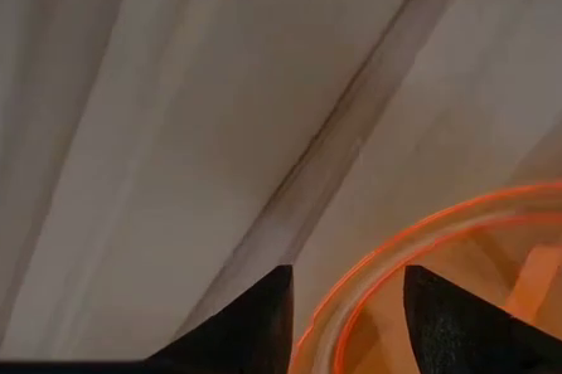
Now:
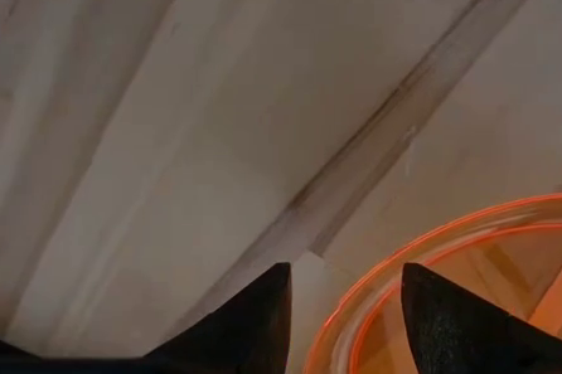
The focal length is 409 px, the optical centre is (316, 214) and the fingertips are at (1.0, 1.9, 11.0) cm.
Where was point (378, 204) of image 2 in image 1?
[342, 208]
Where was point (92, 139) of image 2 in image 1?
[51, 178]
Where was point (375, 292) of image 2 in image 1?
[348, 300]
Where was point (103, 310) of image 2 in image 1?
[88, 341]
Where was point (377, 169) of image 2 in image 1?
[335, 175]
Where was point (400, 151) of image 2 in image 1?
[352, 158]
